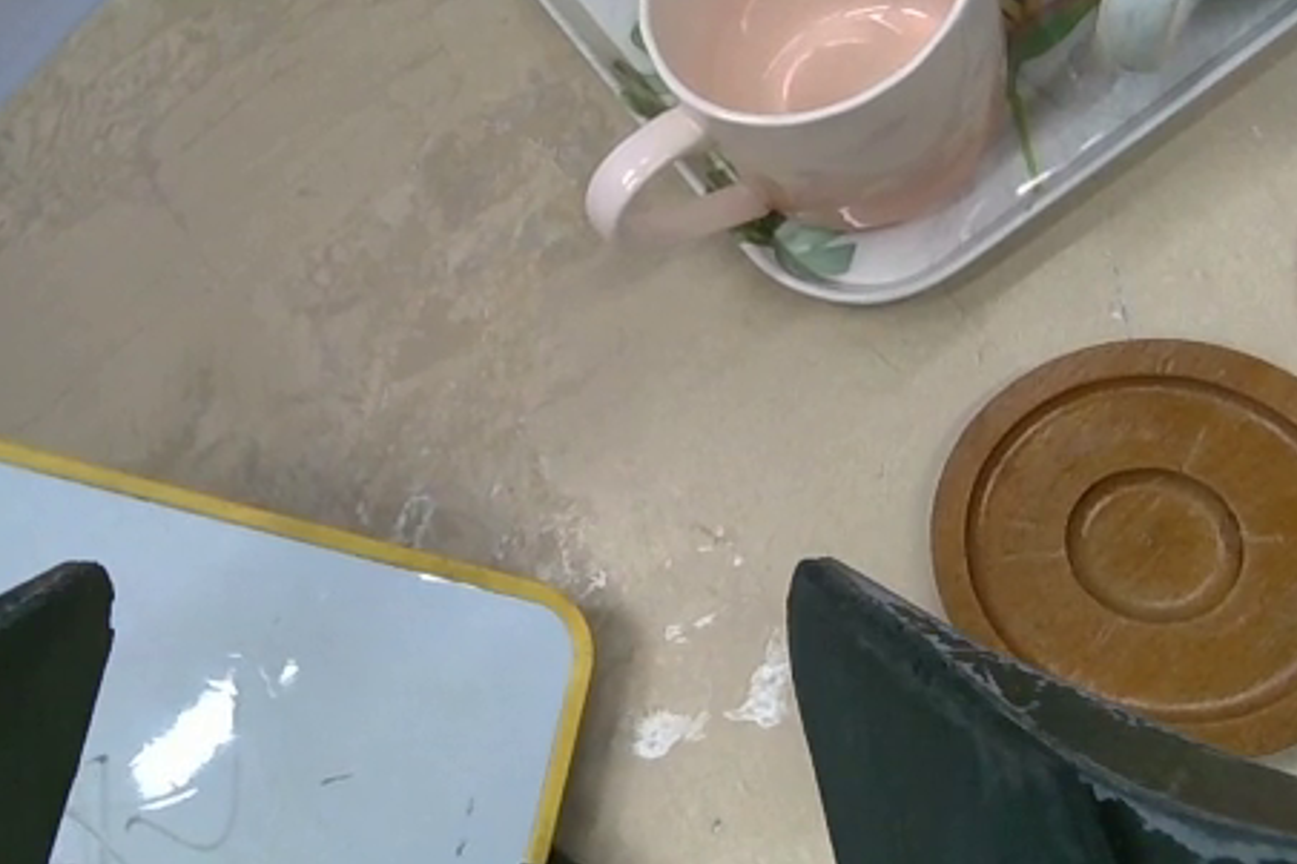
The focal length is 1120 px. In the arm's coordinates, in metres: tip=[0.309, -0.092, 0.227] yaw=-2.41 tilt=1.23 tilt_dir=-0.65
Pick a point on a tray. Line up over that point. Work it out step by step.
Tray: at (1083, 116)
Going straight down, the gripper lands at: (801, 701)
Offset right in the picture: about 0.100 m
Offset up in the picture: about 0.162 m
Picture right, in the arm's axes = (cos(yaw), sin(yaw)) = (cos(-2.41), sin(-2.41)) = (-0.744, -0.668)
Picture up, in the arm's axes = (-sin(yaw), cos(yaw)) = (0.668, -0.744)
Move = offset right * picture right + offset up * picture up = 0.100 * (-0.744, -0.668) + 0.162 * (0.668, -0.744) = (0.034, -0.187) m
Target = tip + move = (0.309, -0.092) + (0.034, -0.187) = (0.343, -0.279) m
Length of the move = sqrt(0.034^2 + (-0.187)^2) = 0.190 m
Lined up already (within 0.02 m)? 0.190 >= 0.02, so no
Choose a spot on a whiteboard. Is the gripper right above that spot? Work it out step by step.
Whiteboard: at (317, 787)
Going straight down, the gripper lands at: (801, 701)
Offset right in the picture: about -0.124 m
Offset up in the picture: about -0.023 m
Picture right, in the arm's axes = (cos(yaw), sin(yaw)) = (cos(-2.41), sin(-2.41)) = (-0.744, -0.668)
Picture up, in the arm's axes = (-sin(yaw), cos(yaw)) = (0.668, -0.744)
Move = offset right * picture right + offset up * picture up = -0.124 * (-0.744, -0.668) + (-0.023) * (0.668, -0.744) = (0.077, 0.100) m
Target = tip + move = (0.309, -0.092) + (0.077, 0.100) = (0.386, 0.008) m
Length of the move = sqrt(0.077^2 + 0.100^2) = 0.126 m
Lined up (within 0.02 m)? 0.126 >= 0.02, so no
